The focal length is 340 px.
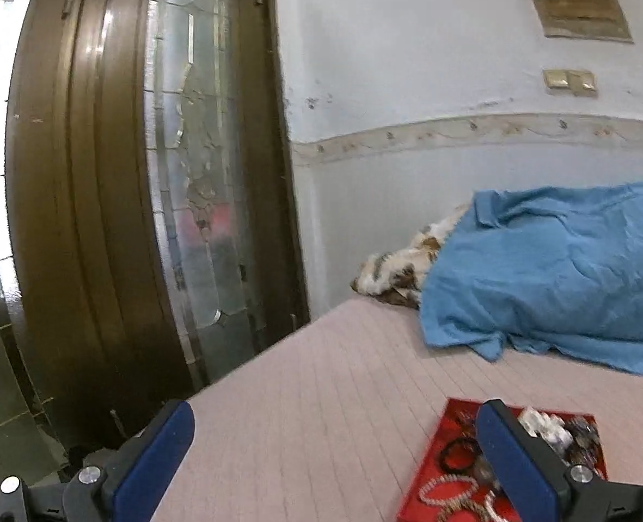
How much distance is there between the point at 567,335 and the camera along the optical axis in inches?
22.18

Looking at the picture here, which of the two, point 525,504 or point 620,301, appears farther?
point 620,301

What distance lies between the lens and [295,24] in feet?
4.027

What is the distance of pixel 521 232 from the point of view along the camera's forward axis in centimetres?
77.3

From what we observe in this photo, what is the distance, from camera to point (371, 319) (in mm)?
842

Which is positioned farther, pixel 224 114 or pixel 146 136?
pixel 224 114

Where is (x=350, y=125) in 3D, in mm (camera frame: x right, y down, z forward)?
(104, -521, 1199)

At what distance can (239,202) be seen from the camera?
1109 millimetres

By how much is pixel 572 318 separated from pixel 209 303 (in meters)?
0.995

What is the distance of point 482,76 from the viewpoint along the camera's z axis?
34.64 inches

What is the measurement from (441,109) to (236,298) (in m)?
0.941

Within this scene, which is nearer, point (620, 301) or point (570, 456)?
point (570, 456)

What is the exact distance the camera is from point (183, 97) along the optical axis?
89.9cm

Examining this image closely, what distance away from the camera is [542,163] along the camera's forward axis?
830 millimetres

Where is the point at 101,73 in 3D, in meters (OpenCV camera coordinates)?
(-0.594, -0.532, 0.656)

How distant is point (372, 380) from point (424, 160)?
78.4cm

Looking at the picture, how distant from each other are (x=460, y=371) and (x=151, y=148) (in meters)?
0.950

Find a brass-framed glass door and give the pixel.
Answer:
[133, 212]

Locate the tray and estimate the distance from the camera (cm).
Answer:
(427, 476), 32.1 cm
